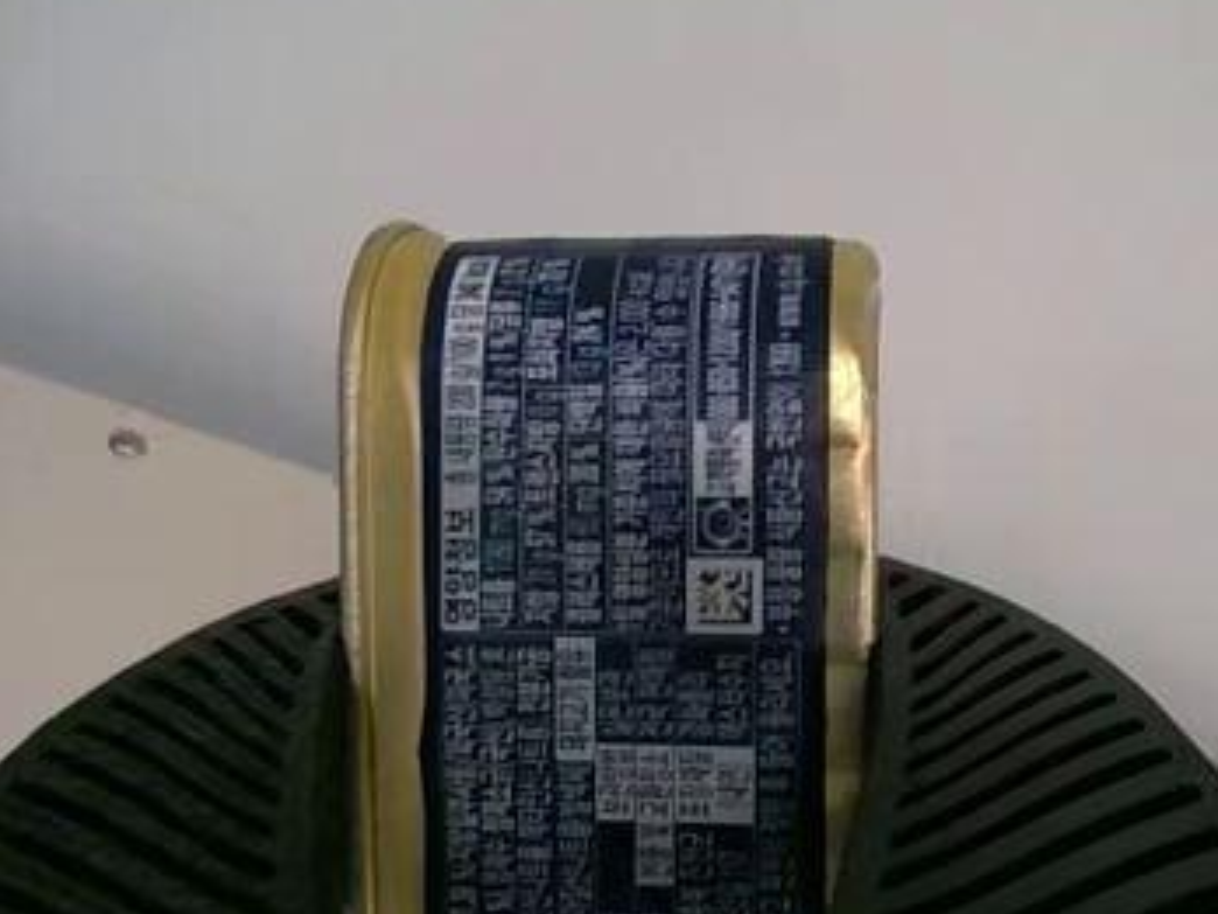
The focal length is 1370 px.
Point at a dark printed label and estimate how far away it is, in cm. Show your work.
Position in the image: (628, 393)
Endpoints: (428, 691), (820, 691)
Apparent span = 820 - 428 = 392 px
Actual span ≈ 3.3 cm
Distance from the camera = focal length * actual span / apparent span = 1370 * 3.3 / 392 = 11.5 cm
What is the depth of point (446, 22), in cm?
48.4
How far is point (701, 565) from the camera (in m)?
0.11
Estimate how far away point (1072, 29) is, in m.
0.49
